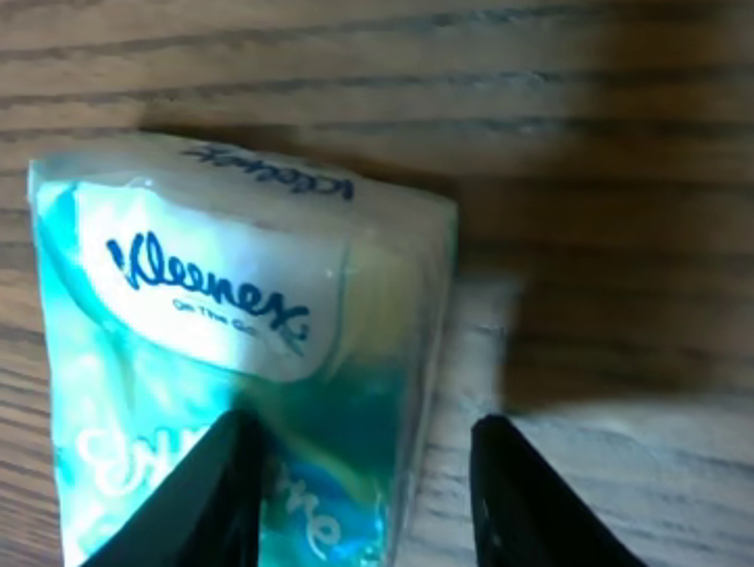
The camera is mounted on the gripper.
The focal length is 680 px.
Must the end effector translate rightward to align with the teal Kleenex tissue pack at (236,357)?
No.
